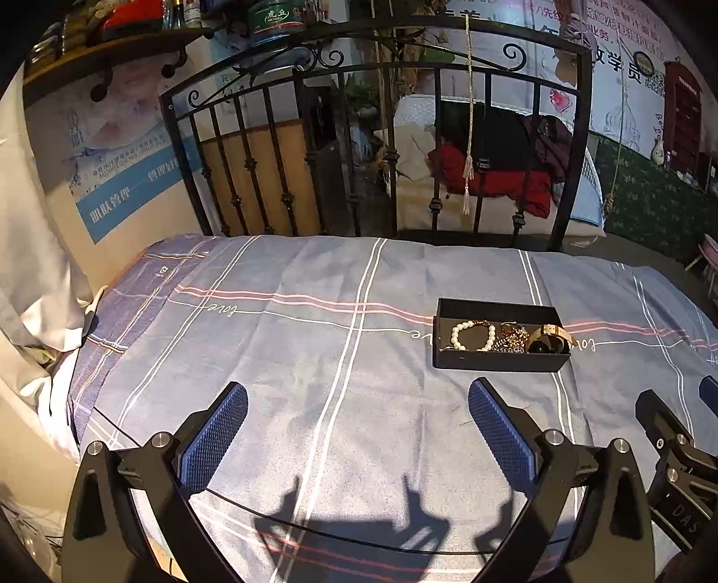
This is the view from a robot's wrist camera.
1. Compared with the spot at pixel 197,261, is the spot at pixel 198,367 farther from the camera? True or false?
false
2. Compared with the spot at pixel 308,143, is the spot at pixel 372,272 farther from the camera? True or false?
false
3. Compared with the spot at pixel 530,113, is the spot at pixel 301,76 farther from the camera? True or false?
false
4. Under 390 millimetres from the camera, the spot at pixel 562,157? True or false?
false
